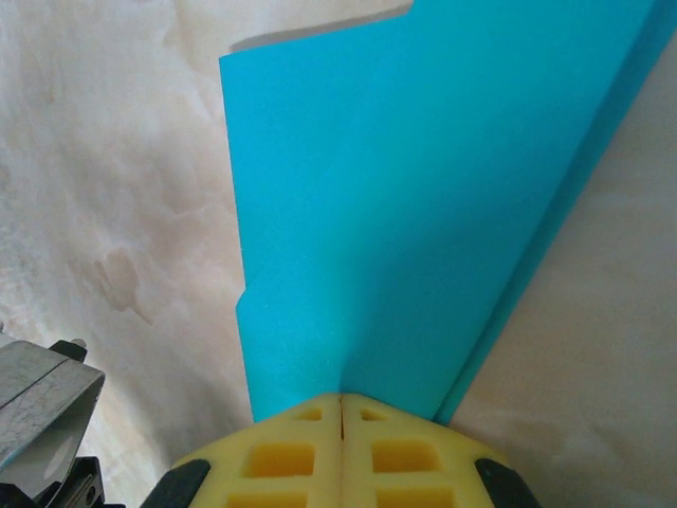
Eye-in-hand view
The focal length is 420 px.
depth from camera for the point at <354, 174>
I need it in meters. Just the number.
0.074
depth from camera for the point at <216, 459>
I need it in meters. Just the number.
0.064
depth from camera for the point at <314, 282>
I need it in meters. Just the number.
0.088
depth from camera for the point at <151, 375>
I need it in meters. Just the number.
0.165
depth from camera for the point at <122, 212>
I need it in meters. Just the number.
0.144
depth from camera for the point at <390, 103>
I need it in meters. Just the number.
0.066
